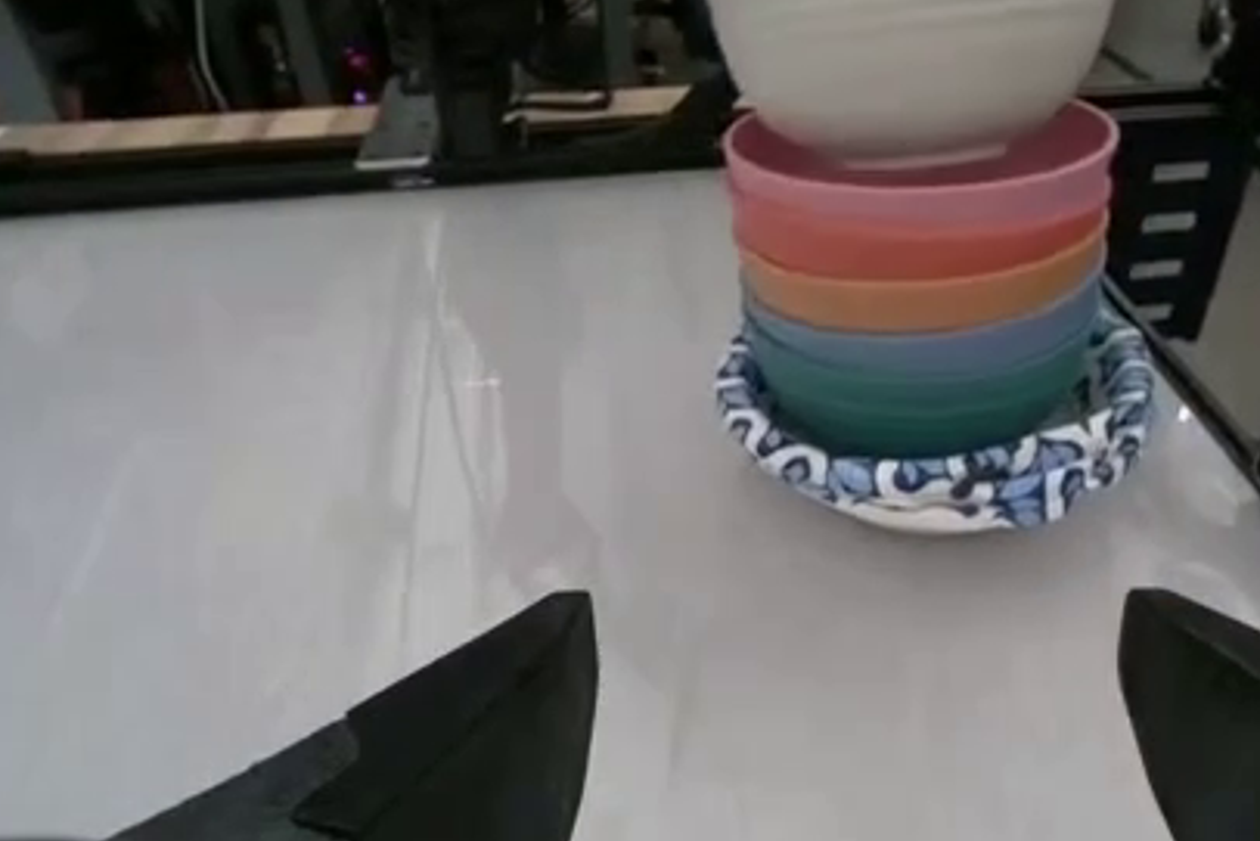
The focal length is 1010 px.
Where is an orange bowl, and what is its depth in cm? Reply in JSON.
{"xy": [802, 240], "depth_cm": 37.1}
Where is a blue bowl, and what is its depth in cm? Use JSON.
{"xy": [988, 349], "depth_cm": 37.1}
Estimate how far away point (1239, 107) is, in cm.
79.9
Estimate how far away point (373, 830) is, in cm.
6.0
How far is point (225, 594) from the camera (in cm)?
41.3
